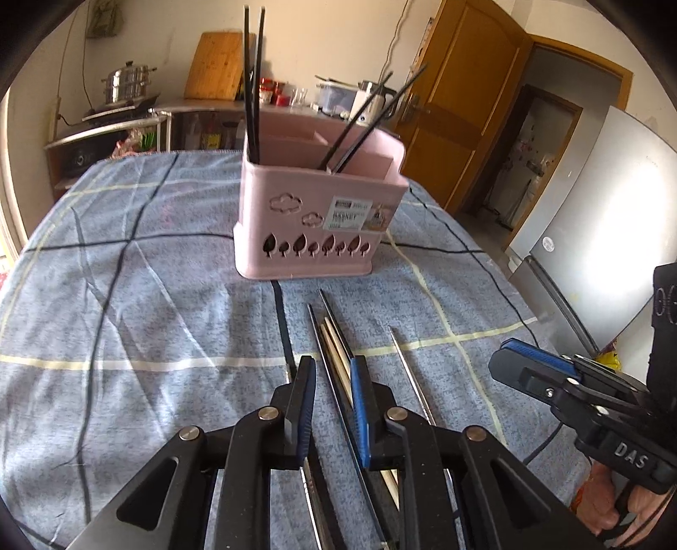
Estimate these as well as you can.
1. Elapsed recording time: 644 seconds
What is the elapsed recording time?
The elapsed recording time is 644 seconds.
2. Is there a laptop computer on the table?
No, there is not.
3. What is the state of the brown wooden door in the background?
The brown wooden door is open.
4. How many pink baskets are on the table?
There is one pink basket on the table.
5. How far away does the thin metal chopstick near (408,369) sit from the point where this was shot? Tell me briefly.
8 inches, roughly.
